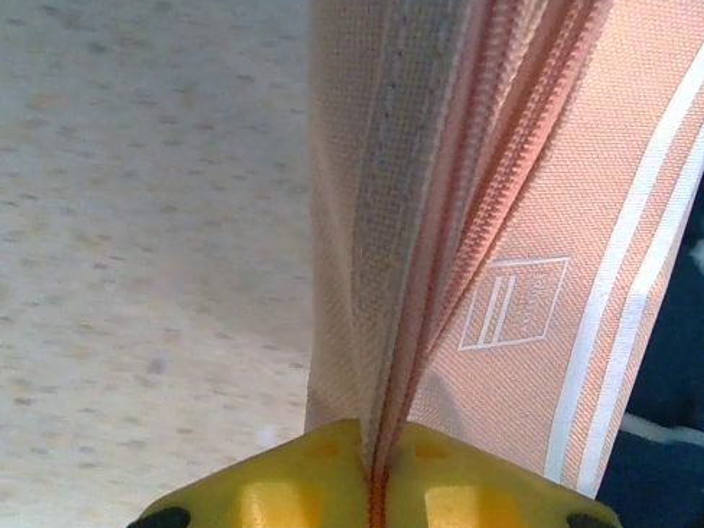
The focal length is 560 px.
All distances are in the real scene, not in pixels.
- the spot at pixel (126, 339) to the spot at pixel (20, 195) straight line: 6 cm
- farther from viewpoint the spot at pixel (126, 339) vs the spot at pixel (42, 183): The spot at pixel (126, 339)
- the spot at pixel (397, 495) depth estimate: 7 cm
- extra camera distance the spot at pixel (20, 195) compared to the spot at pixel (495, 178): 9 cm
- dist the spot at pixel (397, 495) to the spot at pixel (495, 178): 4 cm
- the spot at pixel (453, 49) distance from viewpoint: 6 cm
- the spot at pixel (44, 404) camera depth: 18 cm
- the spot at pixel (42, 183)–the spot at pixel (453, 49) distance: 15 cm
